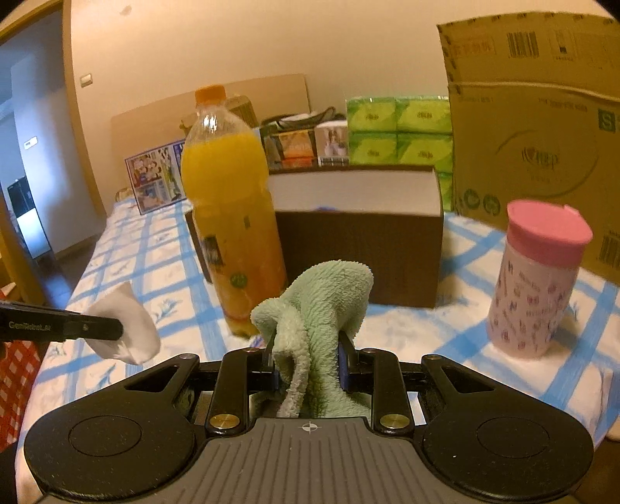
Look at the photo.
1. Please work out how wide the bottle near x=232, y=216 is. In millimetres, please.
The bottle near x=232, y=216: about 83 mm.
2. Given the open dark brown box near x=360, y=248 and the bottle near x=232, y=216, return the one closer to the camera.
The bottle is nearer.
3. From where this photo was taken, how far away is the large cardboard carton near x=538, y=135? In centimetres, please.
Close to 30.5 cm.
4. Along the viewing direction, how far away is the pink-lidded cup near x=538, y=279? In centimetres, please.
That's 18.8 cm.
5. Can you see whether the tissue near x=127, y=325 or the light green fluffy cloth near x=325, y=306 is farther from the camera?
The tissue is the more distant one.
